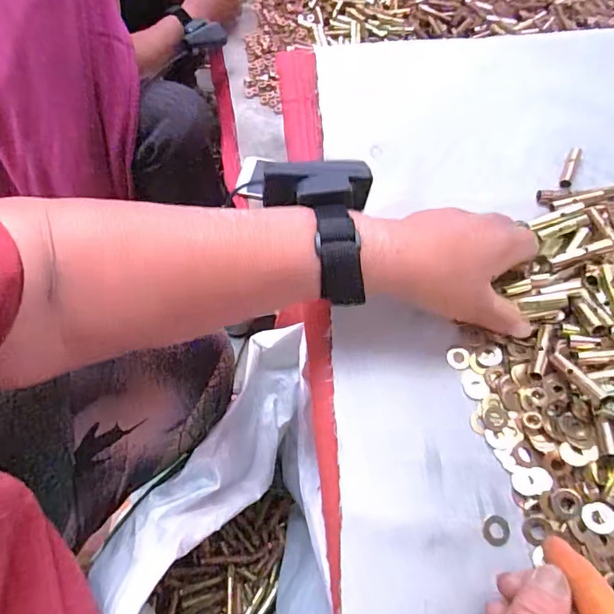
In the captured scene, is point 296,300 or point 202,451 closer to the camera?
point 296,300

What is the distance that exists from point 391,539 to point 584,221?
27.7 centimetres

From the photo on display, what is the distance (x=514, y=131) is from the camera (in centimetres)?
43.3

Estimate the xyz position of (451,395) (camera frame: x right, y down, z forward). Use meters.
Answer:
(0.099, 0.061, 0.326)

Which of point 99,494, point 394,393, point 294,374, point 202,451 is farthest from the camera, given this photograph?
point 294,374

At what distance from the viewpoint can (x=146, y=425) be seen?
369mm

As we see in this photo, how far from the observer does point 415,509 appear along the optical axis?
288mm

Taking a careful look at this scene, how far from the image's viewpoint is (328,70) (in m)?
0.458

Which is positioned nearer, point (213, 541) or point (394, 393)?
point (394, 393)

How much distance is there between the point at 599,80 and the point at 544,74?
52 millimetres

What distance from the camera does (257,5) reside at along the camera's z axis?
0.867m

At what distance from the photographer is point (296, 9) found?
2.777ft

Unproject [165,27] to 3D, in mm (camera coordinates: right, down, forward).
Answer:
(-212, -421, 719)

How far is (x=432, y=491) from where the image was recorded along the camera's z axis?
29.5 centimetres

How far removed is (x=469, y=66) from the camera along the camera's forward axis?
462mm

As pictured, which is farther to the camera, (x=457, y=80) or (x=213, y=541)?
(x=213, y=541)

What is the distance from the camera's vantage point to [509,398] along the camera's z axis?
316mm

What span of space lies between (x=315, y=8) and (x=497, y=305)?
0.741 metres

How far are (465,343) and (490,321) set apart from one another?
0.026 m

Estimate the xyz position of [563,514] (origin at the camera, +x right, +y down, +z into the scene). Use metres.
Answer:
(0.152, 0.122, 0.282)

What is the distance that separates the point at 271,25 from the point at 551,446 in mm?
821

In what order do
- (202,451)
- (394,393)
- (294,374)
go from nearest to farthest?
(394,393) < (202,451) < (294,374)

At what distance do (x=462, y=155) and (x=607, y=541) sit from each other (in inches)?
12.14
